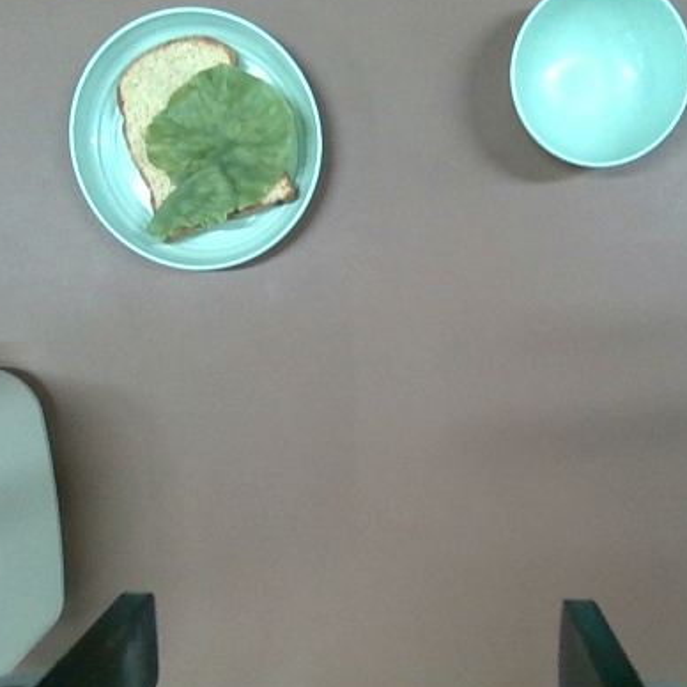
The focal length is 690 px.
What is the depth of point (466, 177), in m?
0.57
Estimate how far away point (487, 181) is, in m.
0.57
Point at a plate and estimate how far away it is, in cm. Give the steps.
Position in the image: (115, 192)
Edges: (195, 7), (195, 270)
Size in the image = 270 − 7 = 263 px
Real size ≈ 20.2 cm
Depth = focal length × real size ÷ size in the image = 690 × 20.2 ÷ 263 = 53.0 cm
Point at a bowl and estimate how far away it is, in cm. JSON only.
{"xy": [602, 64], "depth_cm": 54.4}
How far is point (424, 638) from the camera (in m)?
0.64
